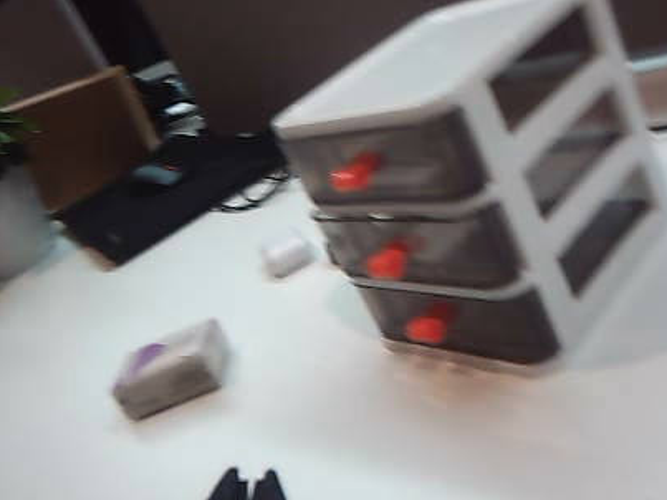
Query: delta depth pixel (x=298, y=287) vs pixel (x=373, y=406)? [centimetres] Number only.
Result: 18.0
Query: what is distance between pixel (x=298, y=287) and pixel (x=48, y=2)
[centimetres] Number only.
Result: 87.9
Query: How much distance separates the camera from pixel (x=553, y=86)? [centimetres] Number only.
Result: 40.7
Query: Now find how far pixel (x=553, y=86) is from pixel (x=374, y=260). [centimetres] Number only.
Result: 13.6
